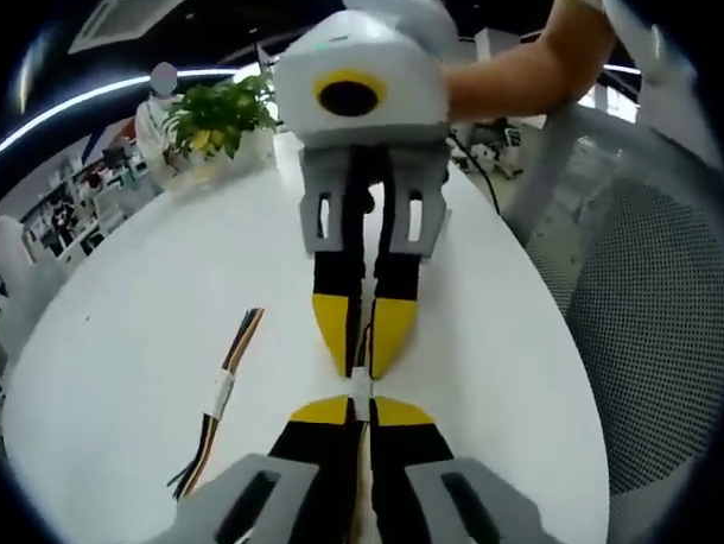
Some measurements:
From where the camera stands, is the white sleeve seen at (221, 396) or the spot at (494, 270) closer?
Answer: the white sleeve seen at (221, 396)
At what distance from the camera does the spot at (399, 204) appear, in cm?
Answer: 12.3 centimetres
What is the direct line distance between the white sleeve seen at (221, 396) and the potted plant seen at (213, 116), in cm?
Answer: 65.1 centimetres
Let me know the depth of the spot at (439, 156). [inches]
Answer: 4.5 inches
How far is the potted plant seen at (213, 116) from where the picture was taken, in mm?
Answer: 463 millimetres
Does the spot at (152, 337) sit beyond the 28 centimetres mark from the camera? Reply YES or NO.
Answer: NO
